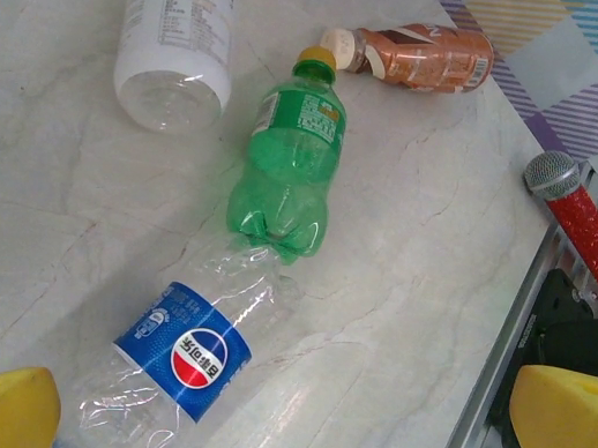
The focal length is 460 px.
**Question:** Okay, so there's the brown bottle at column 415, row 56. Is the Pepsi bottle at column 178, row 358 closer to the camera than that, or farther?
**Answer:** closer

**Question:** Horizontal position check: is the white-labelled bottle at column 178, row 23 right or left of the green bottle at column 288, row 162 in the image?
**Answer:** left

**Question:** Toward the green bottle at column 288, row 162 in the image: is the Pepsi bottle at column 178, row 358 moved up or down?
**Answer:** up

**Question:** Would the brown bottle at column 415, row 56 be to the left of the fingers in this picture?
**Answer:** No.

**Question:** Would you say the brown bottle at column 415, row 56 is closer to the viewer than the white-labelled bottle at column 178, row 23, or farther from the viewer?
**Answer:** farther

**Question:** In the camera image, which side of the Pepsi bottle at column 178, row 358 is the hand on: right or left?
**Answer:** right

